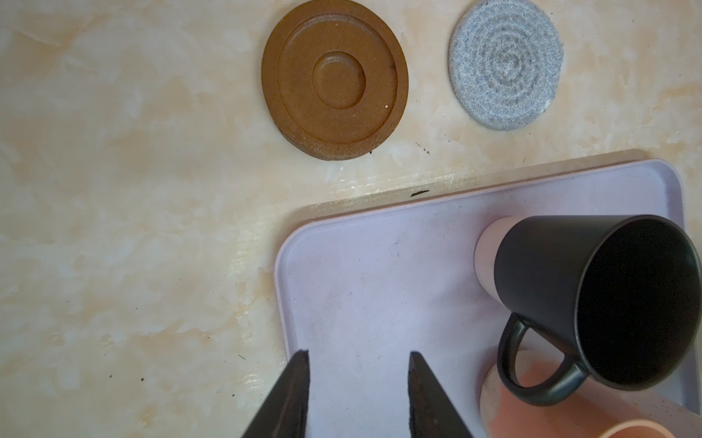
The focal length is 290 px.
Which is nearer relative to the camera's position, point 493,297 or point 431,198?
point 431,198

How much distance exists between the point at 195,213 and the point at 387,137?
148 mm

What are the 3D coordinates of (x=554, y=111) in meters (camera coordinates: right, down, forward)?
(0.185, -0.092, 0.254)

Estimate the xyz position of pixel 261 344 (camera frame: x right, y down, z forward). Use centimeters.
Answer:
(-6.6, 8.7, 22.7)

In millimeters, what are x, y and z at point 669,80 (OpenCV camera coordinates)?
(316, -129, 273)

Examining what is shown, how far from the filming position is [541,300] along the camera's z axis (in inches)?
6.85

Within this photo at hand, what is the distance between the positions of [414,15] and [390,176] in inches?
4.86

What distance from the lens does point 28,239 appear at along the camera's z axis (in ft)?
0.642

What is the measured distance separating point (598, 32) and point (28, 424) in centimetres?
52.9

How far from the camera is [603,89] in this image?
0.261 m

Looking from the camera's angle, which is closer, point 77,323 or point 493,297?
point 77,323

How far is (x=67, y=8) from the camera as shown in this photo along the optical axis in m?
0.187

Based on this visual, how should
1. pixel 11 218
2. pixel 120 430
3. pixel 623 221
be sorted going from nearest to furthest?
pixel 623 221 < pixel 11 218 < pixel 120 430

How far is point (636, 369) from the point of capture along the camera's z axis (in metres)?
0.167

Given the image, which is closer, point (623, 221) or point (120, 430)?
point (623, 221)

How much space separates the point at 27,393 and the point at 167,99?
20.2cm

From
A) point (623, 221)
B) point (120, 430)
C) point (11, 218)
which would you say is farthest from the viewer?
point (120, 430)

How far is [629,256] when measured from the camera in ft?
0.603

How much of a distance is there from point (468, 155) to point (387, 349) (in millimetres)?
165

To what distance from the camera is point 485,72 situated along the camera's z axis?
23.3 centimetres

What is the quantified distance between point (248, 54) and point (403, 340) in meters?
0.238

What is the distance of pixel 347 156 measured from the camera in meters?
0.216

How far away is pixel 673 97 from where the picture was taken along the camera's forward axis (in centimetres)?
27.6
